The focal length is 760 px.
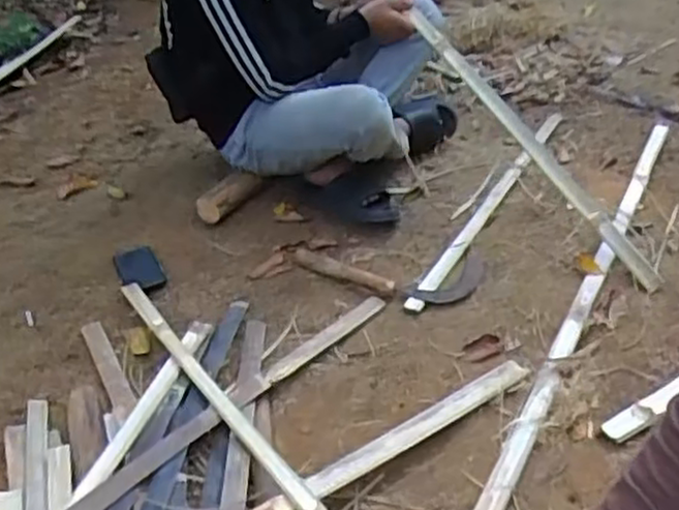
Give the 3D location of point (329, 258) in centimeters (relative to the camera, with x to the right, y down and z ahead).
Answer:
(-1.9, 0.5, 142.4)

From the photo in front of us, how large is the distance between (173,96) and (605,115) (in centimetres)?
110.9

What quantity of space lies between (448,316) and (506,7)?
148.2 centimetres

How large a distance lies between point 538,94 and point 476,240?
77.6cm

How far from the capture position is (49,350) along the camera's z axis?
4.231 feet

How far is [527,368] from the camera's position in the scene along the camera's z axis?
3.978 feet

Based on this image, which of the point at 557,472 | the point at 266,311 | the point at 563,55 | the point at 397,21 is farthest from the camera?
the point at 563,55

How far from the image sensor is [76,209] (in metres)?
1.674

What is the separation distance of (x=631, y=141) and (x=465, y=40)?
24.79 inches

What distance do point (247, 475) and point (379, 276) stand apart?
479 mm

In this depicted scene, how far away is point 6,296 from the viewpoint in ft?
4.644

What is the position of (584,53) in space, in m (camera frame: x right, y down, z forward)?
(0.763, -0.627, 2.325)

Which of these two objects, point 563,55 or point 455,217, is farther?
point 563,55

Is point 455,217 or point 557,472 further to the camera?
point 455,217

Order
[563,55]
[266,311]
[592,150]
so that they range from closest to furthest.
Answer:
[266,311], [592,150], [563,55]

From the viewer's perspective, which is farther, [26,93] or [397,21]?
[26,93]

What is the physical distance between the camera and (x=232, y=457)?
104.6 centimetres

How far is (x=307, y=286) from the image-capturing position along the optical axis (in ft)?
4.511

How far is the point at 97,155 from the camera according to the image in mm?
1877

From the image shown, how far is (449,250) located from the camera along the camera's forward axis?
1.422 meters

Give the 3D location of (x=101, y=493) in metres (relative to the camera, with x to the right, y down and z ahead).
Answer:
(-0.296, 0.297, 0.980)

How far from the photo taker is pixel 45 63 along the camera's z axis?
2412 mm

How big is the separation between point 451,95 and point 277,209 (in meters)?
0.746
